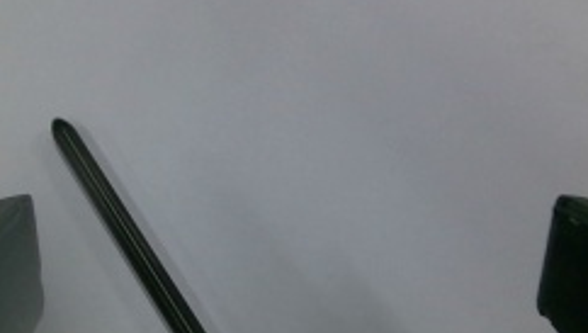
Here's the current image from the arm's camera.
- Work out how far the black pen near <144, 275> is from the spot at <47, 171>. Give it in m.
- 0.048 metres.
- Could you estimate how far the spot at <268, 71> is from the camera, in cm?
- 18.2 centimetres.
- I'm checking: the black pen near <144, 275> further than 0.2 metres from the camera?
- No.
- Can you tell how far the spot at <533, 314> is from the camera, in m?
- 0.155 metres.
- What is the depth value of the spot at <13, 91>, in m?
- 0.170 metres.
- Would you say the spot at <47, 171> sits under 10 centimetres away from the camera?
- No.
